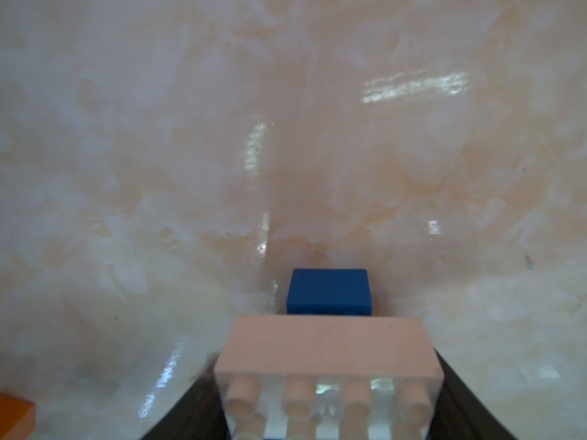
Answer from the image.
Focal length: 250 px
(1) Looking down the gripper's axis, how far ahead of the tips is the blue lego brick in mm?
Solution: 10 millimetres
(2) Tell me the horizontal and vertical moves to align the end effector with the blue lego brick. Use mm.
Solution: right: 0 millimetres, up: 22 millimetres
